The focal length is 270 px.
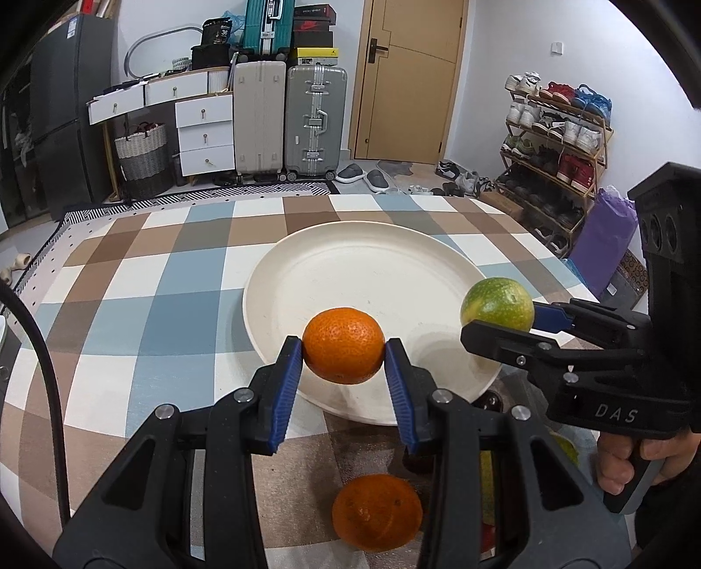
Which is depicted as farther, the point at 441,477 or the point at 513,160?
the point at 513,160

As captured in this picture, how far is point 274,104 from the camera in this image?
137.0 centimetres

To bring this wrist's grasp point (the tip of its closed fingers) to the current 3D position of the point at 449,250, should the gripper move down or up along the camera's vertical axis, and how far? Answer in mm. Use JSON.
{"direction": "up", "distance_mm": 61}

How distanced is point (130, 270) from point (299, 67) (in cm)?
154.3

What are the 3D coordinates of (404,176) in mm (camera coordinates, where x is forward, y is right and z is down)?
(2067, 500, -804)

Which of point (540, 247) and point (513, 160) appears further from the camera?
point (513, 160)

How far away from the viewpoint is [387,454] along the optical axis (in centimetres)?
14.6

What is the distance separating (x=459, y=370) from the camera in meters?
0.183

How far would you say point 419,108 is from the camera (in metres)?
2.075

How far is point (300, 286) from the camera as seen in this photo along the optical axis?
9.79 inches

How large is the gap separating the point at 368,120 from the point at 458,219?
209.2cm

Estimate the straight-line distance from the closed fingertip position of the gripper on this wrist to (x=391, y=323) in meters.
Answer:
0.107

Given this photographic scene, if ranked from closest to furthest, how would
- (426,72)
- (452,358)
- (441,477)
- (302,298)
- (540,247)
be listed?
(441,477), (452,358), (302,298), (540,247), (426,72)

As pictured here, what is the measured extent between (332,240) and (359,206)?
0.449 feet

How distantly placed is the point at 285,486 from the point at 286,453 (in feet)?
0.078

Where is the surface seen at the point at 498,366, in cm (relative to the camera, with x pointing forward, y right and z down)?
(16.6, 11.4, 6.7)

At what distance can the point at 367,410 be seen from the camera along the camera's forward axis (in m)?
0.157

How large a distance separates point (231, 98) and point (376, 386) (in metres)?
1.771

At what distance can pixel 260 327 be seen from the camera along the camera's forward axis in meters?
0.193

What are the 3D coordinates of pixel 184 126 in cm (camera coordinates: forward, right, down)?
(135.3, -104.9, -97.8)

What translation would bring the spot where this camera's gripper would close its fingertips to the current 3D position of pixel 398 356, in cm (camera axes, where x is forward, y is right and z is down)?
(-3.1, 2.1, -0.3)

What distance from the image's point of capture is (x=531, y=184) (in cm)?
148.0

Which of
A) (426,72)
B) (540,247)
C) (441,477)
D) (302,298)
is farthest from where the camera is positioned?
(426,72)

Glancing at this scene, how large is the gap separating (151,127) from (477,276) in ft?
6.839

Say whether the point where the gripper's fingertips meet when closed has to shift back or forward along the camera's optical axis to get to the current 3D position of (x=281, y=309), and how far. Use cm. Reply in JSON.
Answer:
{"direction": "forward", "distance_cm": 9.5}

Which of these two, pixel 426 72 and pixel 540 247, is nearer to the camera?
pixel 540 247

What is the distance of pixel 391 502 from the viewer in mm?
95
